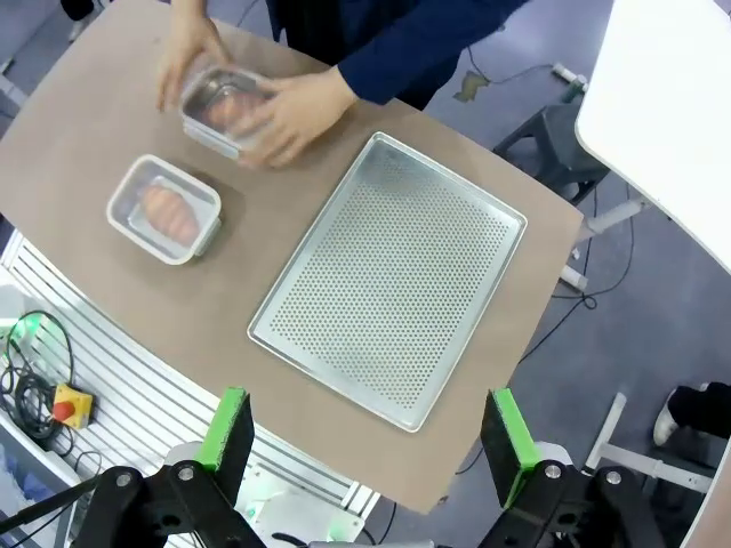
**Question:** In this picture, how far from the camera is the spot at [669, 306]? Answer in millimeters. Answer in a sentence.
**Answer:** In this image, the depth of the spot at [669, 306] is roughly 1575 millimeters.

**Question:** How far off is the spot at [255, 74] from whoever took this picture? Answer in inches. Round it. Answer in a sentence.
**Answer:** The spot at [255, 74] is at a depth of 25 inches.

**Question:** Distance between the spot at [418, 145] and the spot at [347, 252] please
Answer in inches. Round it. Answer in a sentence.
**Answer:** The straight-line distance between the spot at [418, 145] and the spot at [347, 252] is 9 inches.

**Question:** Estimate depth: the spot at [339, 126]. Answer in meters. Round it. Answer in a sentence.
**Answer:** From the viewpoint of this photo, the spot at [339, 126] is 0.69 meters away.

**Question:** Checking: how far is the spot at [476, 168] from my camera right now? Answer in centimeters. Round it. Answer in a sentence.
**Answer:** From the lens, the spot at [476, 168] is about 69 centimeters away.

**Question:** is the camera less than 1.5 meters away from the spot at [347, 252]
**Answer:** Yes.

